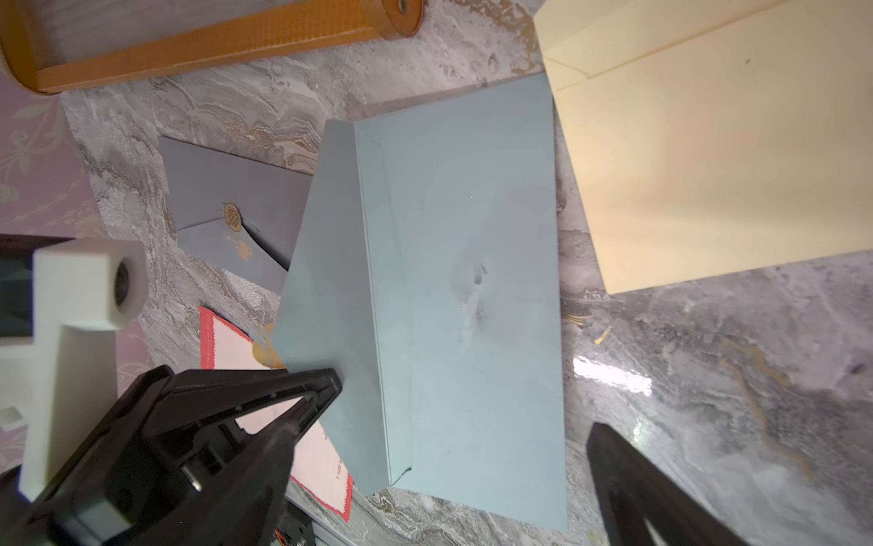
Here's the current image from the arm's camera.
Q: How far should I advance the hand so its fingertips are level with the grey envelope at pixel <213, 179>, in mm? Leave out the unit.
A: 218
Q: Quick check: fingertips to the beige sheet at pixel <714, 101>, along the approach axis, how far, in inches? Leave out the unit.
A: 2.8
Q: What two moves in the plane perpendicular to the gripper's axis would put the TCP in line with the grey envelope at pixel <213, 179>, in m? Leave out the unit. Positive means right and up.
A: (-0.206, 0.031)
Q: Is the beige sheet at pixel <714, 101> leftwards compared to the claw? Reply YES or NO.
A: NO
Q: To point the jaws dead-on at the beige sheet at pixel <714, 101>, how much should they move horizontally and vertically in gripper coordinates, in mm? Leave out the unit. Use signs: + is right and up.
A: (105, 89)
